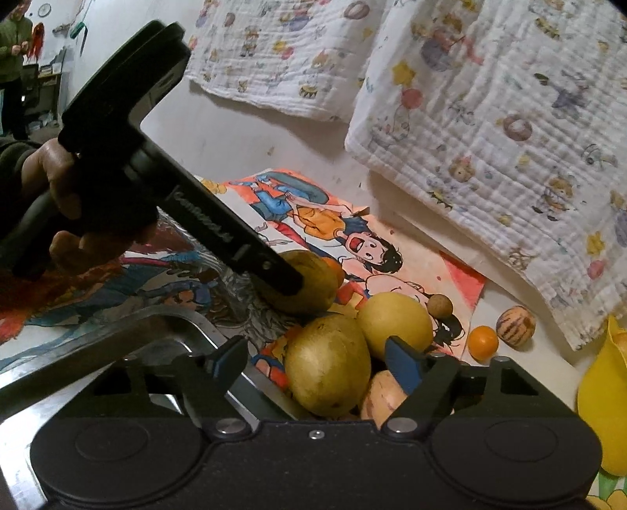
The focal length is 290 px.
1. I'd like the distance from the camera to the metal tray at pixel (164, 330).
181 millimetres
2. In this image, which is closer: pixel (499, 189) or pixel (222, 332)?
Pixel (222, 332)
3. please estimate depth for pixel (477, 265)
343 millimetres
4. Taking 900 millimetres as the threshold, is pixel (334, 157) beyond it from the camera?
No
5. Compute the norm of the vector from pixel (222, 332) to the yellow fruit at pixel (394, 326).
123 millimetres
